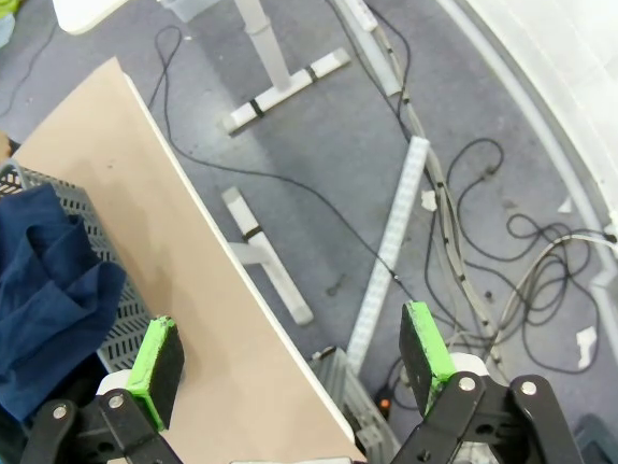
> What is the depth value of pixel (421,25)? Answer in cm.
Approximately 128.8 centimeters.
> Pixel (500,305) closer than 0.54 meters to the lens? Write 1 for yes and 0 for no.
0
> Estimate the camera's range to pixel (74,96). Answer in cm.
The camera is 44.7 centimeters from pixel (74,96).
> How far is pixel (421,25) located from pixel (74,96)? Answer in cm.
Around 126.6 centimeters.
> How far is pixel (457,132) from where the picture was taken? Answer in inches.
Maybe 49.6 inches.
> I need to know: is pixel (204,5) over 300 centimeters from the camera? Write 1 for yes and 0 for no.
0
